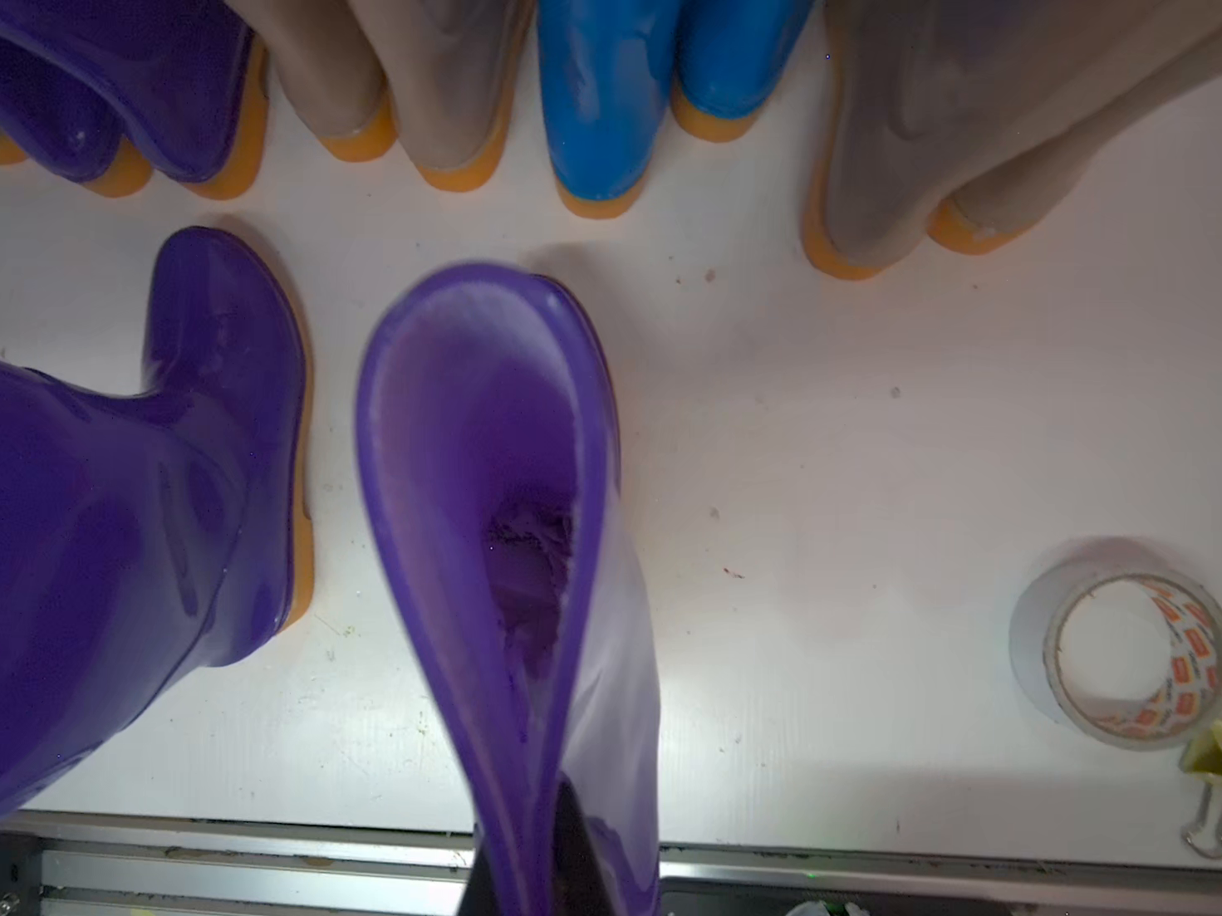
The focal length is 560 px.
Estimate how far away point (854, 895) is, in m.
0.271
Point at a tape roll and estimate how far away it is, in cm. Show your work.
Position in the image: (1159, 721)
Edges: (1078, 729), (1169, 570)
Apparent size = sqrt((1169 - 1078)**2 + (729 - 570)**2) = 183 px
Actual size ~ 9.2 cm
Depth = focal length * actual size / apparent size = 560 * 9.2 / 183 = 28.2 cm
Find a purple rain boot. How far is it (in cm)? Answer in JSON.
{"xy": [40, 545], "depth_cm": 17.1}
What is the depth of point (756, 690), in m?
0.336
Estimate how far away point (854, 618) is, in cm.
33.2
